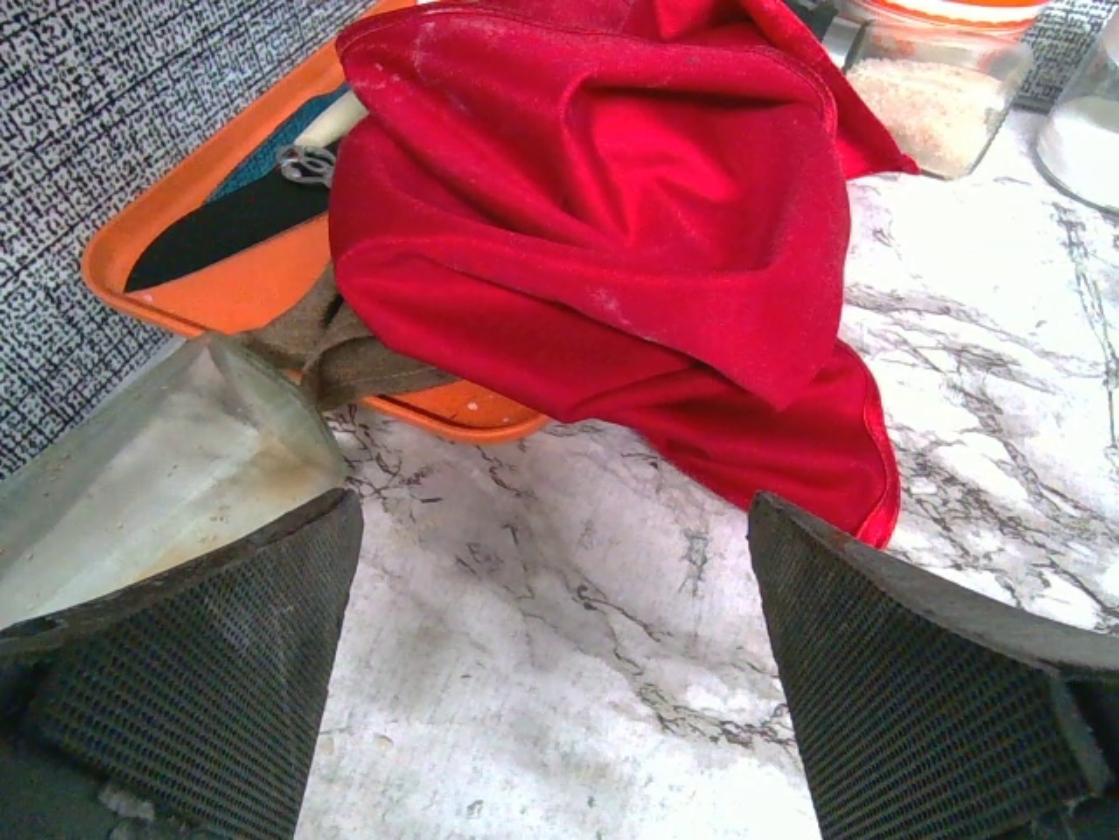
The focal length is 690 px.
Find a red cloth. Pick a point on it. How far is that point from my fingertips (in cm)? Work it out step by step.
Where the fingertips would meet: at (530, 505), depth ≈ 15.0 cm
Red cloth: at (588, 200), depth ≈ 25.0 cm
Forward = object depth − fingertip depth = 25.0 − 15.0 = 10.0 cm
Right of the fingertips ≈ 1.7 cm
Down from the fingertips ≈ -9.9 cm
Total distance = √(forward² + right² + down²) = √(10.0² + 1.7² + (-9.9)²) = 14.2 cm
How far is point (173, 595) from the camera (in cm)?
8.9
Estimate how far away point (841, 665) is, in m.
0.098
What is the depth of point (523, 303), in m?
0.234
